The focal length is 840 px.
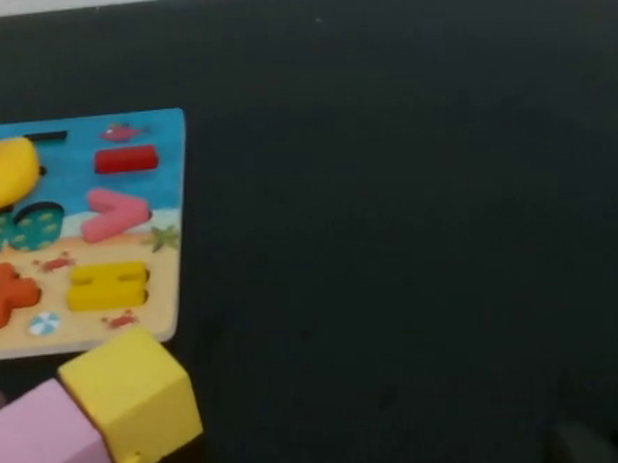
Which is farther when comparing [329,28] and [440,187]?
[329,28]

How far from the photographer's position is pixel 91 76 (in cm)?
51.4

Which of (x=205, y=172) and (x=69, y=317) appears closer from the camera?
(x=69, y=317)

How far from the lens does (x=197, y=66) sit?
1.686ft

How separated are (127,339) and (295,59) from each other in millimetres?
259

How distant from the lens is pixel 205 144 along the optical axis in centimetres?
44.9

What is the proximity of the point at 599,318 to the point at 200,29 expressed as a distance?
12.75 inches

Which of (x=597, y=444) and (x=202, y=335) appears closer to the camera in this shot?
(x=597, y=444)

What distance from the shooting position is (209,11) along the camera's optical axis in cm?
56.7

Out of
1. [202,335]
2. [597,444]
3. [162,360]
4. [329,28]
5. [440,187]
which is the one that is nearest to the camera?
[597,444]

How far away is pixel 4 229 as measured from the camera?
1.321 ft

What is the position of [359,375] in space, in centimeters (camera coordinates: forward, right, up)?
(32.3, 1.9, -5.5)

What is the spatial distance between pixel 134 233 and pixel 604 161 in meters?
0.227

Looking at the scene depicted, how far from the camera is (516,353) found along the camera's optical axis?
0.328 metres

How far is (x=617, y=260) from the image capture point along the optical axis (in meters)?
0.365

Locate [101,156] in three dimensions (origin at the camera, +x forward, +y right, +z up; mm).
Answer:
(436, -108, 39)

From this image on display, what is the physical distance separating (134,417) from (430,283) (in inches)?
5.57

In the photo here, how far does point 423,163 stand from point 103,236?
0.161 meters

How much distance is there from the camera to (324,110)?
46.7cm

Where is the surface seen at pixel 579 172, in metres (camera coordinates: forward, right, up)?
(0.411, 0.128, 0.028)

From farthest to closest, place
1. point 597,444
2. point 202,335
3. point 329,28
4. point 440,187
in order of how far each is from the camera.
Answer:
1. point 329,28
2. point 440,187
3. point 202,335
4. point 597,444

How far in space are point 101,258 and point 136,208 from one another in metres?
0.034

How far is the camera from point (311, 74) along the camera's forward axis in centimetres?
49.7
